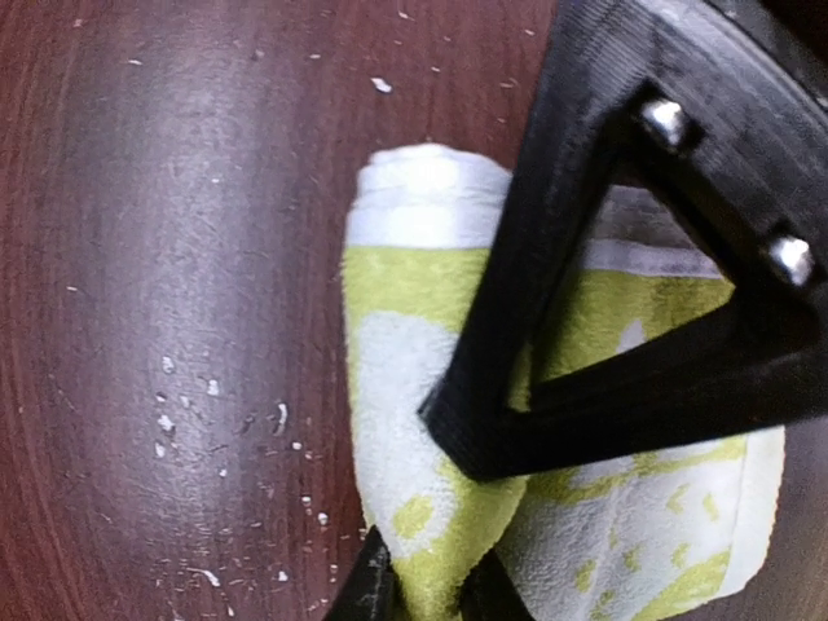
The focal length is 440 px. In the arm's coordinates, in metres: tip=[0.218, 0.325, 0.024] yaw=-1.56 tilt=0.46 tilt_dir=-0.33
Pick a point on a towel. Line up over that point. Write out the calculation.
Towel: pixel (642, 537)
Going straight down, the gripper lands at: (427, 542)
Error right in the image ≈ 0.063 m
Error up in the image ≈ -0.012 m
Image right, in the arm's axes = (cos(yaw), sin(yaw)) = (cos(-1.56), sin(-1.56)) = (0.011, -1.000)
Image up, in the arm's axes = (-sin(yaw), cos(yaw)) = (1.000, 0.011)
Move = error right · image right + error up · image up = 0.063 · (0.011, -1.000) + (-0.012) · (1.000, 0.011) = (-0.011, -0.063) m
Goal = tip + move = (0.218, 0.325) + (-0.011, -0.063) = (0.207, 0.262) m
Length of the move = √((-0.011)² + (-0.063)²) = 0.064 m
Lined up to begin with (within 0.02 m)? 0.064 ≥ 0.02, so no
